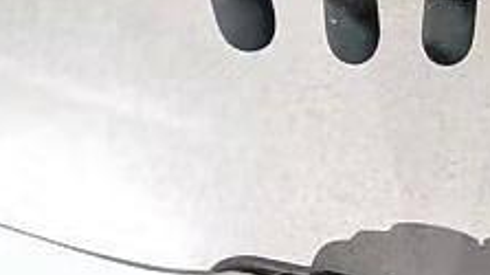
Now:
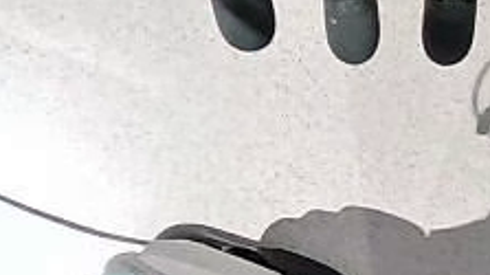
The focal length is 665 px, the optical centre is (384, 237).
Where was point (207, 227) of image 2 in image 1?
[256, 257]
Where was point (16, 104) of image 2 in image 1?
[66, 159]
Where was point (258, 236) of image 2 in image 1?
[308, 261]
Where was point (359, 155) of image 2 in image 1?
[396, 170]
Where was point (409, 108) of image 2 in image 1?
[442, 118]
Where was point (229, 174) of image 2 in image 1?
[272, 203]
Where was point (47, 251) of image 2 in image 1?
out of view
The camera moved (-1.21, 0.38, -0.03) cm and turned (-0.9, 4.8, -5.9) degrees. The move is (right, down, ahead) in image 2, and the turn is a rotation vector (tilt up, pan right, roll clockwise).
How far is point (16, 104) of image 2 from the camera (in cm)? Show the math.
In image 1: (66, 159)
Lens distortion: too large to triangulate
Depth by eye ~ 62.0 cm
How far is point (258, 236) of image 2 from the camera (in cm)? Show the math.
In image 1: (308, 261)
Lens distortion: small
Without the rotation = (308, 261) rotated by (0.9, -4.8, 5.9) degrees = (249, 240)
Parallax in x = 249 - 258 = -9 px, too small to triangulate
Depth by eye ~ 67.5 cm
